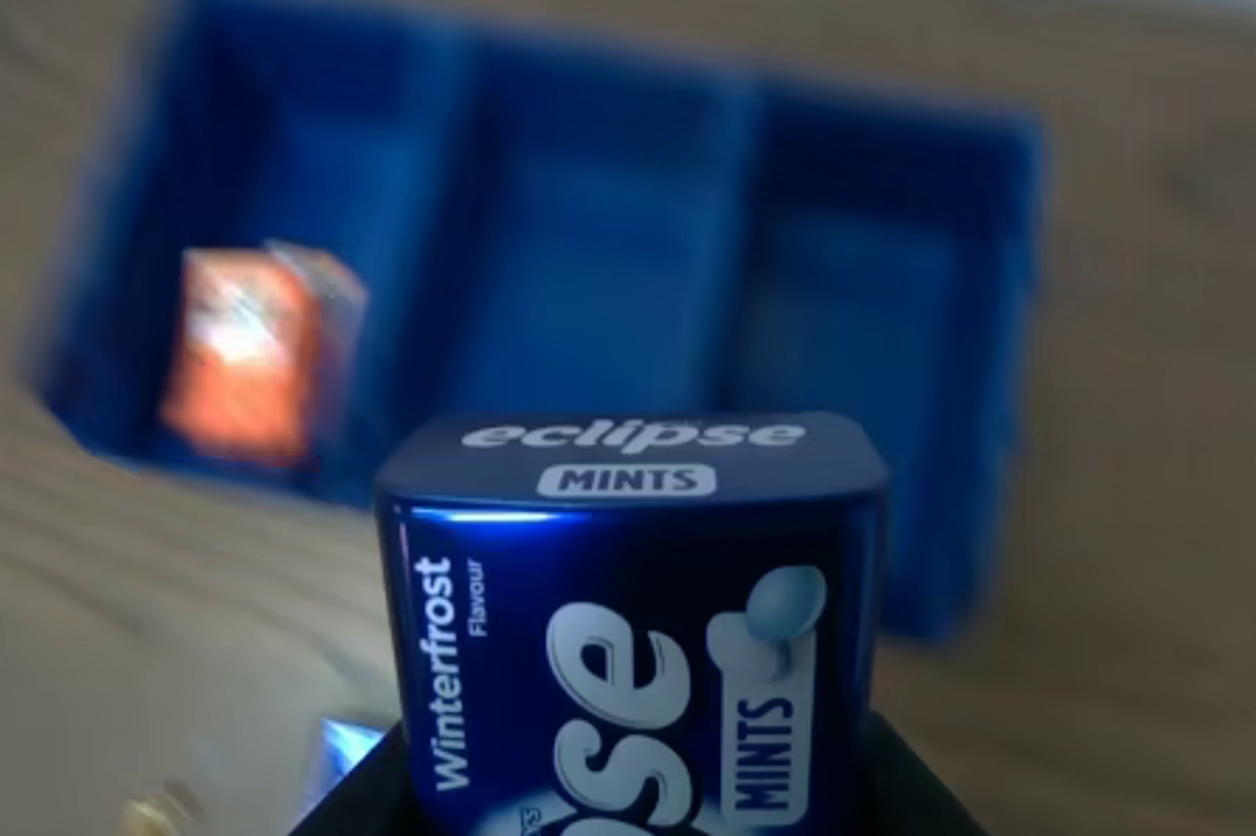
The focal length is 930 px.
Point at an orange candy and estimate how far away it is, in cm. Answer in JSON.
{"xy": [254, 353], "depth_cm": 31.1}
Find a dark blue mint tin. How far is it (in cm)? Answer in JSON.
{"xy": [623, 676], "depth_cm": 6.2}
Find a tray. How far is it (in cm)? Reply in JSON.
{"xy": [911, 339], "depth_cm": 35.3}
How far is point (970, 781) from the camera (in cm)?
32.4
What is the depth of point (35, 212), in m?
0.377
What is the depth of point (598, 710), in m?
0.063
